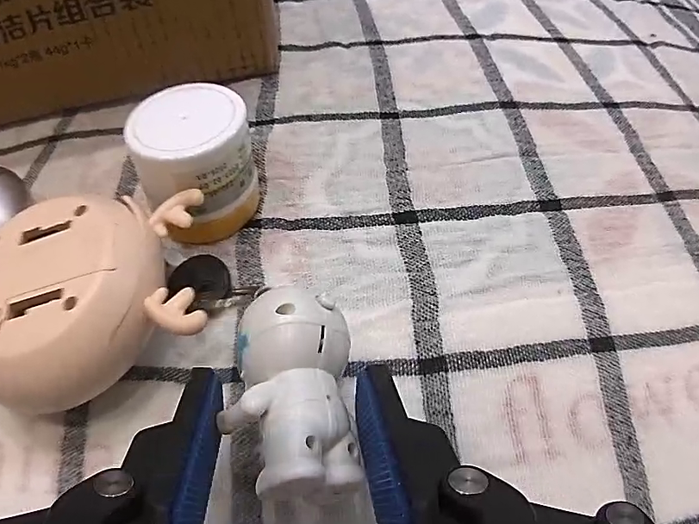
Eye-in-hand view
Before I do anything, I need to know how wide the white cylindrical jar at (190, 135) is.
1.4 in.
How long is the white cylindrical jar at (190, 135)?
2.1 in.
How far into the scene is the white cylindrical jar at (190, 135), counting from the camera?
6.1 in.
Where along the depth axis is the checked cloth, counting from the camera?
6.2 in.
I'd like to know the distance between the white cylindrical jar at (190, 135) and the checked cloth at (625, 245).
5.9 in.
